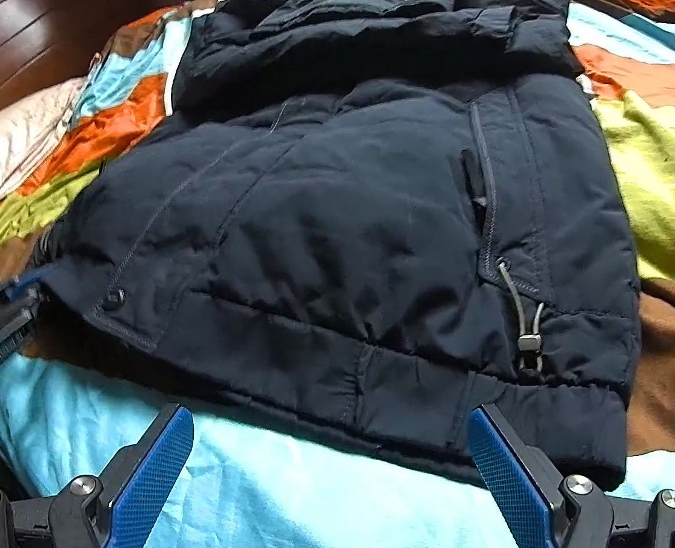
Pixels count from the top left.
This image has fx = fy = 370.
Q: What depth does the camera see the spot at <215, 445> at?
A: 15.4 centimetres from the camera.
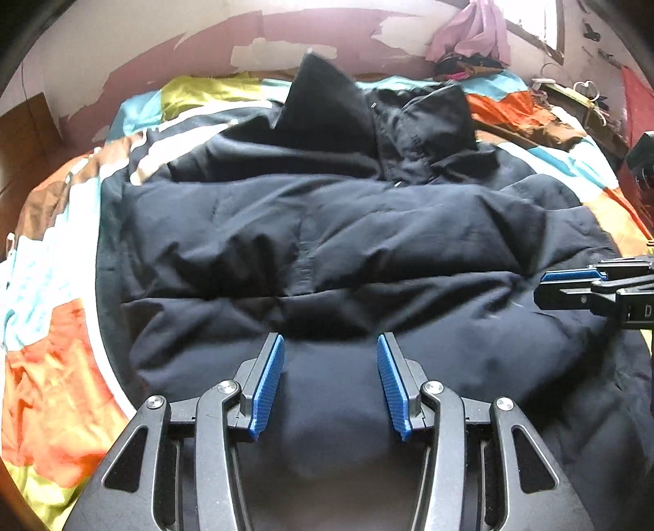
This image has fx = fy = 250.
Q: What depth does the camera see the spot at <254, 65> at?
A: 63.2 centimetres from the camera.
